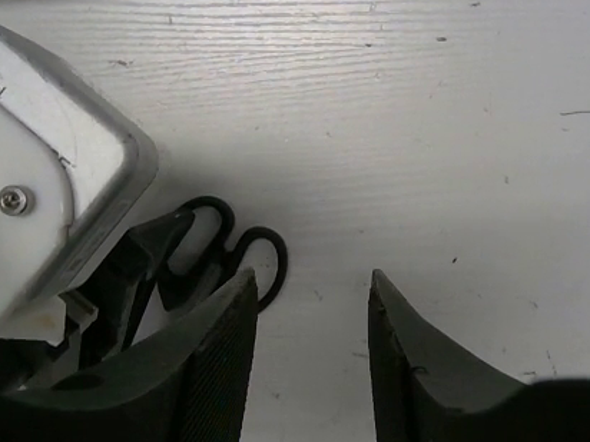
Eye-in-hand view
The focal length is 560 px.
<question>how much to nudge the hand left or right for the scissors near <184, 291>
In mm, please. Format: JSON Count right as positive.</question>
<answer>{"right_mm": -69}</answer>
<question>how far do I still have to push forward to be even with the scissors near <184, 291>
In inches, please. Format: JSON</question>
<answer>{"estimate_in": 2.6}</answer>
